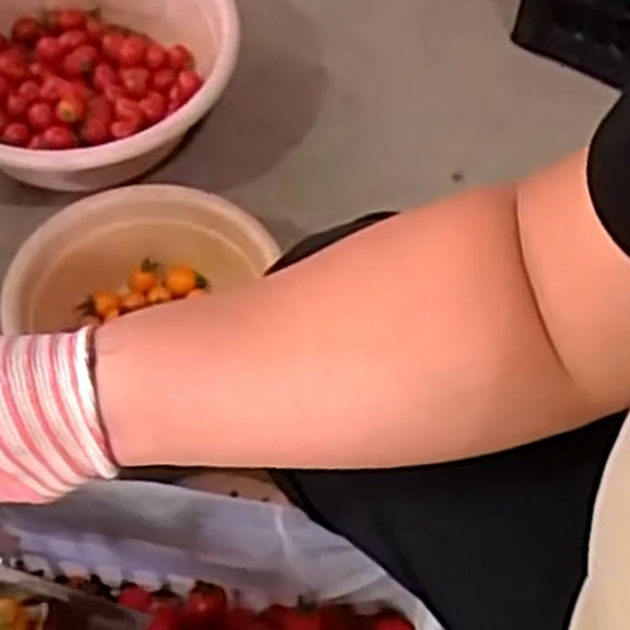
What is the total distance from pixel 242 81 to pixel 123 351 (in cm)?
81.3

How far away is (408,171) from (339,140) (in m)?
0.09

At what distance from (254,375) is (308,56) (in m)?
0.97

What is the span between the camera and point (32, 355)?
40.4cm

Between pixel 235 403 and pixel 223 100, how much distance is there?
0.80m

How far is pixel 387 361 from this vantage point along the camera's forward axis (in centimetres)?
40.0

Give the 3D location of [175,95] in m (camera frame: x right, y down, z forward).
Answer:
(-0.163, -0.254, 1.194)

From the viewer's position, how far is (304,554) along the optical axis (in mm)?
629

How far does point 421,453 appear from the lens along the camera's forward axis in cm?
42.4

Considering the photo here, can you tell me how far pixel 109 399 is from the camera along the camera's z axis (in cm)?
40.2

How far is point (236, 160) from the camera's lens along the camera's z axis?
3.987 feet

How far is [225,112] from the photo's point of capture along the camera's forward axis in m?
1.16

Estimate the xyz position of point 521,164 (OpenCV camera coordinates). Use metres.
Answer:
(0.254, -0.184, 1.273)

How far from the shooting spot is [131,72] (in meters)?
1.17

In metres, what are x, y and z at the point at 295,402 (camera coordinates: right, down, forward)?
(-0.008, 0.036, 0.408)

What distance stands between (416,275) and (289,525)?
0.26 m

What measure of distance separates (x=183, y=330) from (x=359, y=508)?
0.17 m

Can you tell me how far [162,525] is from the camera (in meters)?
0.62
